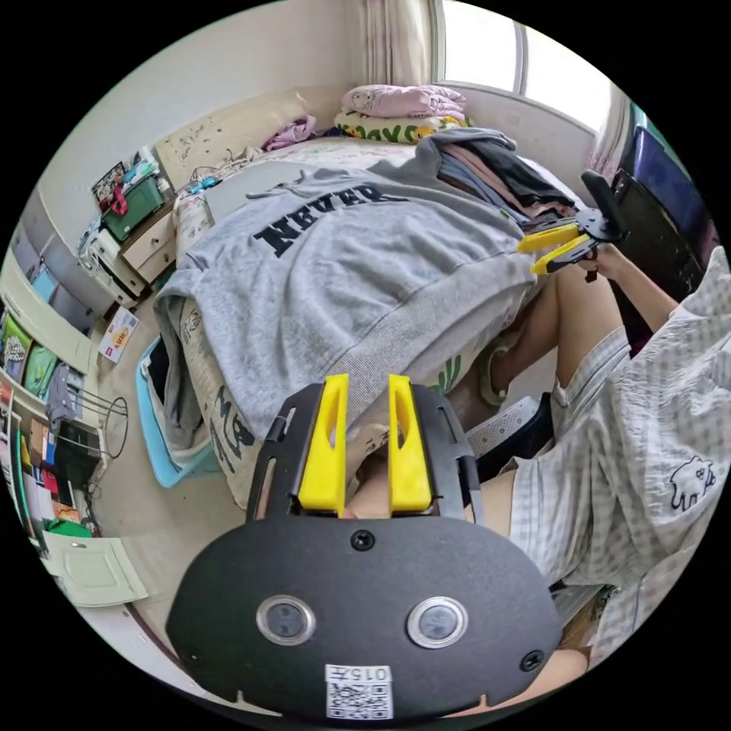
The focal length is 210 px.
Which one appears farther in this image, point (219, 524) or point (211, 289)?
point (219, 524)

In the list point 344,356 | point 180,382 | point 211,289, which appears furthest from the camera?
point 180,382

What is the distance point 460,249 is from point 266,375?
388 mm

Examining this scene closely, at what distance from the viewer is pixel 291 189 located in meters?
0.52

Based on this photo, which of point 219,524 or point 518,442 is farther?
point 219,524

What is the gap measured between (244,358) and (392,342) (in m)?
0.21

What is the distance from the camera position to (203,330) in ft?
1.04

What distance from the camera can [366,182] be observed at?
1.639 feet

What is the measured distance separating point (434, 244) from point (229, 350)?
1.291 feet

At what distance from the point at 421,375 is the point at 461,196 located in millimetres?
531

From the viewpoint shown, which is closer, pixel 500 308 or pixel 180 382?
pixel 500 308

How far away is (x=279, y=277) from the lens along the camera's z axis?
1.107 ft

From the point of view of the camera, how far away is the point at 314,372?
0.26 meters

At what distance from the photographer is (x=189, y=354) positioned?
12.34 inches

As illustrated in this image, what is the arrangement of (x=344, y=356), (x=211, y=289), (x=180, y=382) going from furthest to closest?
(x=180, y=382), (x=211, y=289), (x=344, y=356)

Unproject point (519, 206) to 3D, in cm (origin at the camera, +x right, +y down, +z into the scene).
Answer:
(40.9, -44.3, 37.8)

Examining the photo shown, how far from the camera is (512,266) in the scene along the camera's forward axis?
0.33m

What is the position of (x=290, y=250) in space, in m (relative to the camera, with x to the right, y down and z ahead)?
(-0.153, -0.239, 0.367)

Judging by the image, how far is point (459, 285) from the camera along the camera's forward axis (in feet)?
0.99

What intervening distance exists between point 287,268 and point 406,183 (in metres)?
0.49

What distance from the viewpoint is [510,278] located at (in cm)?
32.4

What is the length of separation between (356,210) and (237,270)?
0.985ft

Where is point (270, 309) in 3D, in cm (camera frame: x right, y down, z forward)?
(-15.3, -9.8, 30.8)
